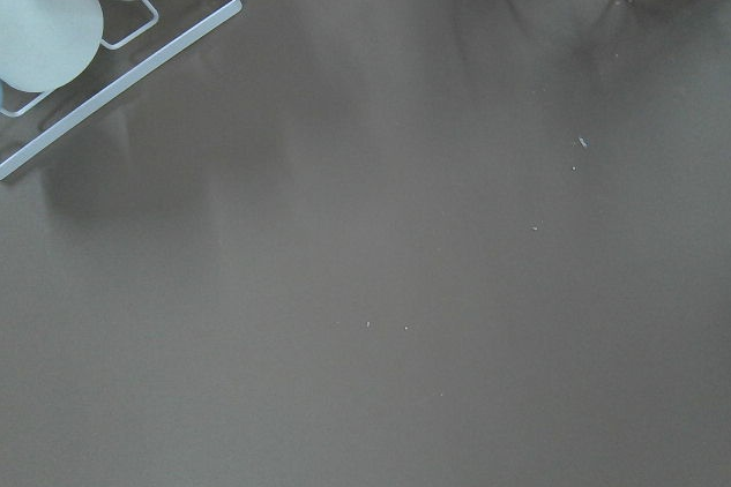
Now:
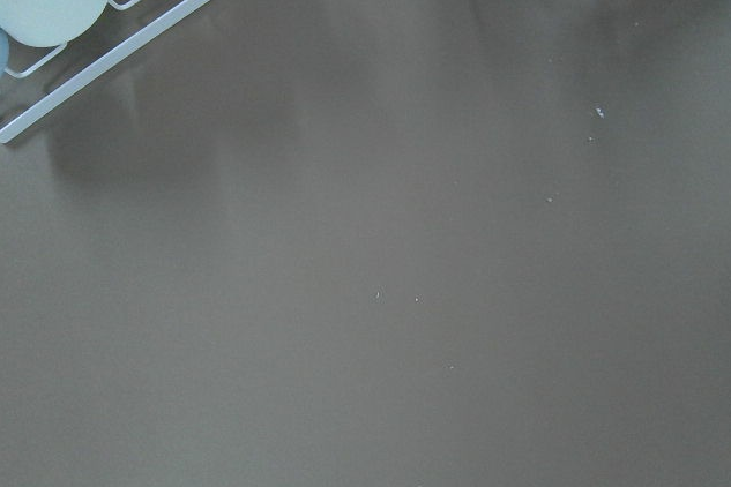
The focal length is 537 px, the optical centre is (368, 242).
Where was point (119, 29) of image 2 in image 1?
[111, 68]
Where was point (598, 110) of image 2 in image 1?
[581, 140]
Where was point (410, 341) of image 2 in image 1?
[399, 370]
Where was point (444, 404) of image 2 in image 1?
[433, 433]
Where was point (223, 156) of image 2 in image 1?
[214, 190]
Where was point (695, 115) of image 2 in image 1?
[677, 144]
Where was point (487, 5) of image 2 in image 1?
[471, 38]
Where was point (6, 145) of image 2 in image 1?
[2, 182]
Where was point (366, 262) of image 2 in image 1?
[355, 293]
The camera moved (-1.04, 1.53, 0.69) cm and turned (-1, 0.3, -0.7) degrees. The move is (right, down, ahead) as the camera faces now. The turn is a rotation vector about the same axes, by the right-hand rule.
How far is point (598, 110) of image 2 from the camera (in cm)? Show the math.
In image 1: (581, 140)
Lens distortion: small
With the camera's turn undone = (581, 140) rotated by (1, -0.3, 0.7) degrees = (580, 133)
Shift in y = 133 - 110 = 23 px
Pixels from centre = 133 - 242 = -109 px
Depth = (focal length * move down - pixels from centre * move ahead) / shift = (537 * 1.53 - (-109) * 0.69) / 23 = (821.61 - (-75.21)) / 23 = 896.82 / 23 = 39.0 cm
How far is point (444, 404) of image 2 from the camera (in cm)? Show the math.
In image 1: (433, 433)
Lens distortion: small
With the camera's turn undone = (433, 433) rotated by (1, -0.3, 0.7) degrees = (428, 423)
Shift in y = 423 - 404 = 19 px
Pixels from centre = 423 - 242 = 181 px
Depth = (focal length * move down - pixels from centre * move ahead) / shift = (537 * 1.53 - 181 * 0.69) / 19 = (821.61 - 124.89) / 19 = 696.72 / 19 = 36.7 cm
